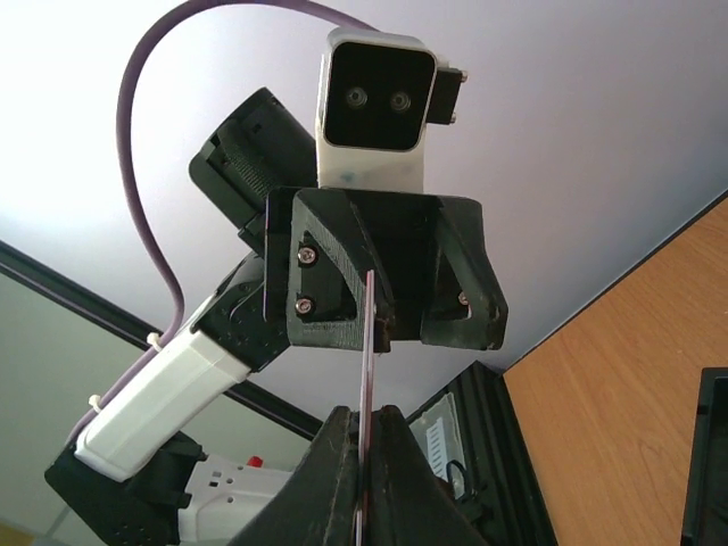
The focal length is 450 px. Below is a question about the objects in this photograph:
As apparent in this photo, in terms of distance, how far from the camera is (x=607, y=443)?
44.4 cm

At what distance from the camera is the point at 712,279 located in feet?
1.482

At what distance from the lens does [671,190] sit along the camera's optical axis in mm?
571

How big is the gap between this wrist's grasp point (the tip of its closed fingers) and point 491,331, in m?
0.055

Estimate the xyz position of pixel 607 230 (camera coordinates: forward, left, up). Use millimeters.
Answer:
(604, -334, 55)

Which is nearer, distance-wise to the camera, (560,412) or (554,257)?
(560,412)

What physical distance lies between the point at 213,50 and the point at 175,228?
0.788 ft

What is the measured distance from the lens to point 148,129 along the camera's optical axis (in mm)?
550

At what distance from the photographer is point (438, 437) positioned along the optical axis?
2.236ft

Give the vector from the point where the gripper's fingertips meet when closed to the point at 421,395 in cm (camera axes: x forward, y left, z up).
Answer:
(67.6, -9.9, -18.3)

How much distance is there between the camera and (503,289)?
2.169ft

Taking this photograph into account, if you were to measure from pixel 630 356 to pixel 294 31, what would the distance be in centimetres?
51.1

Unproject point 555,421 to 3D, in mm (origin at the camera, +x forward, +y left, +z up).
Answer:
(512, -222, -174)

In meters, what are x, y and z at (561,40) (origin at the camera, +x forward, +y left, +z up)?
(0.496, -0.223, 0.260)

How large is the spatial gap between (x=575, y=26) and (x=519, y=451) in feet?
1.618

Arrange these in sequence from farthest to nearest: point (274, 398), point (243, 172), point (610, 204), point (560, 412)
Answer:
point (274, 398) > point (610, 204) > point (560, 412) > point (243, 172)

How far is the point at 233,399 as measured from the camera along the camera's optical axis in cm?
74.5

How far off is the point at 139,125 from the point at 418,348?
1.665ft

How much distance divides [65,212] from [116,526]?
44.0 centimetres

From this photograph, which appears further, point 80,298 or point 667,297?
point 80,298

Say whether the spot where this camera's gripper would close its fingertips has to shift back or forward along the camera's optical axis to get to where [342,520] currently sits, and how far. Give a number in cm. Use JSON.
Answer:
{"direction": "back", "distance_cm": 4.1}

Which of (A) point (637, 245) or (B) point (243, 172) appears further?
(A) point (637, 245)

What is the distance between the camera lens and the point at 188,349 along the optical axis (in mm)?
309

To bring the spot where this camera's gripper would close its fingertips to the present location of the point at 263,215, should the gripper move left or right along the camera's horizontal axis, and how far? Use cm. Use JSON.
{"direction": "left", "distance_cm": 6.3}

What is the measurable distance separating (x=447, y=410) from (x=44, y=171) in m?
0.671

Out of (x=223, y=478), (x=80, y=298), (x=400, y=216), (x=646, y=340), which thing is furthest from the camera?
(x=80, y=298)

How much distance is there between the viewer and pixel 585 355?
0.532 m
